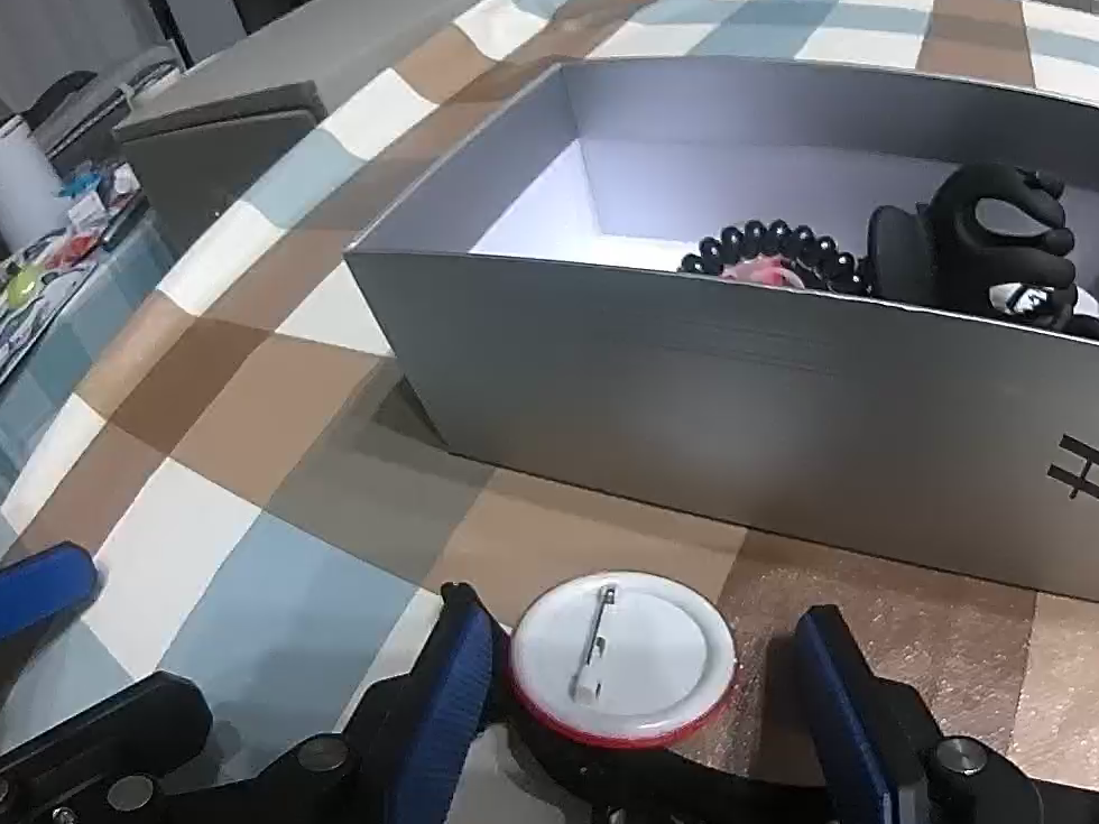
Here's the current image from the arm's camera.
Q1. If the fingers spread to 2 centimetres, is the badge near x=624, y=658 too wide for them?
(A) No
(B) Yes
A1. B

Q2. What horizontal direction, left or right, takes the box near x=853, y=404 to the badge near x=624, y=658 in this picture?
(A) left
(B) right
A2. A

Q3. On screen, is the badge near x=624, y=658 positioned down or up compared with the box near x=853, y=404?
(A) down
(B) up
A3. A

